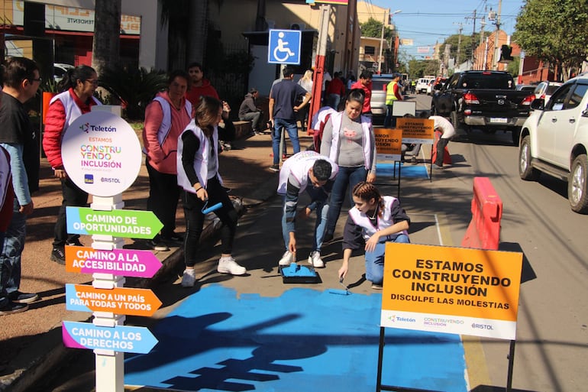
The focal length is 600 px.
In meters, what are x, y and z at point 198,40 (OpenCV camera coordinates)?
(-2.79, -4.54, 17.48)

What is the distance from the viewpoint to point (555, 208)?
9539mm

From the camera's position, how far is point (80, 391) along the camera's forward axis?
156 inches

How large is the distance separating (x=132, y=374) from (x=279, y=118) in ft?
25.2

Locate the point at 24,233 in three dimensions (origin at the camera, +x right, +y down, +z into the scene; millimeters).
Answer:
(-2180, 302, 4820)

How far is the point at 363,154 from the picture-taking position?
706 cm

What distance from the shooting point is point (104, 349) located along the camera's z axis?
3393mm

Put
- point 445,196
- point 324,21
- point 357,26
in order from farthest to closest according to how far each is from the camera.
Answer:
1. point 357,26
2. point 324,21
3. point 445,196

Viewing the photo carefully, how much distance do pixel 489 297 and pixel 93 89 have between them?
4.15m

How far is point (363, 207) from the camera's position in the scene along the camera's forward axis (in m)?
5.59

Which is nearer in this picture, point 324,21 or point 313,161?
point 313,161

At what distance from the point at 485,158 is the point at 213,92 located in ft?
26.5

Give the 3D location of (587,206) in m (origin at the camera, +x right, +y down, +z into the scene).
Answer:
(4.39, 0.16, 8.91)

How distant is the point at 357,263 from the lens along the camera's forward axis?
6.88 m

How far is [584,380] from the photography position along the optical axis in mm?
4242

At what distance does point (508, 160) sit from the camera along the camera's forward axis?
47.8 ft

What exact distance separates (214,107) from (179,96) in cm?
100

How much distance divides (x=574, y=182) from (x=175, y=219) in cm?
616

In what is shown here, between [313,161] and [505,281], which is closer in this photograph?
[505,281]

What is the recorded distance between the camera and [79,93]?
5.66m

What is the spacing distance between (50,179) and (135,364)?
5.53 m

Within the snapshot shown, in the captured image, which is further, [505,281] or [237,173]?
[237,173]

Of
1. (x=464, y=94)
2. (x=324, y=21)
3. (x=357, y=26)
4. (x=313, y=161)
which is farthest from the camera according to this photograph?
(x=357, y=26)
